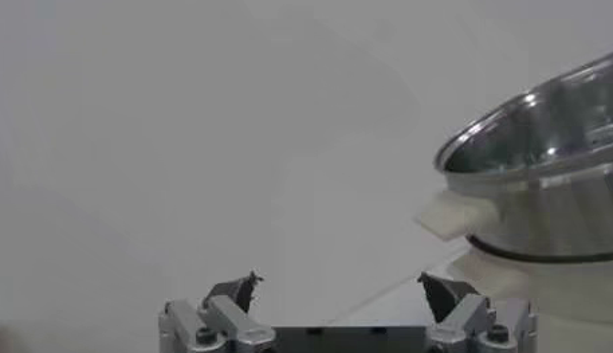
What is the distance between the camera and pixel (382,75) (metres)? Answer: Roughly 0.669 m.
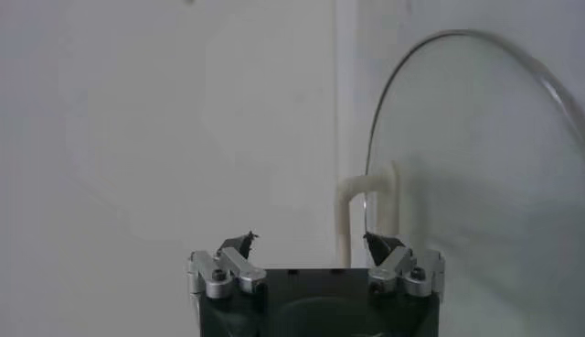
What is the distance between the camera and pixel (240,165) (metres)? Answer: Roughly 0.560 m.
